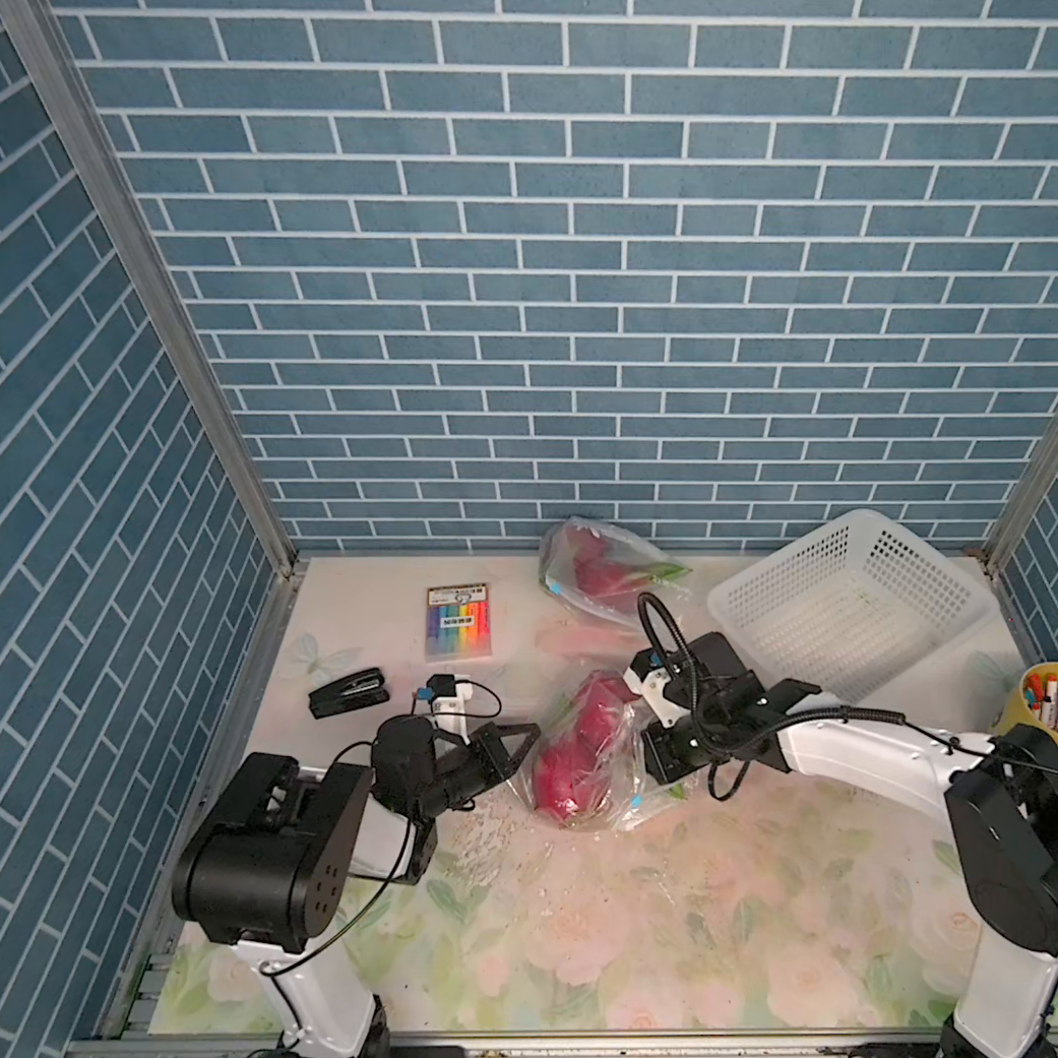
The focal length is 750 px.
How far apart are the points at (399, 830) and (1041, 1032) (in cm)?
60.1
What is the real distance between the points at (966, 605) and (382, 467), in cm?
88.3
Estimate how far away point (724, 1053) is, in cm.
78.8
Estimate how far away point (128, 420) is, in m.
0.874
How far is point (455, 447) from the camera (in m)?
1.112
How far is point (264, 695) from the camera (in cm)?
106.2
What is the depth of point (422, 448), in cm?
110.8
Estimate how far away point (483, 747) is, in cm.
84.0
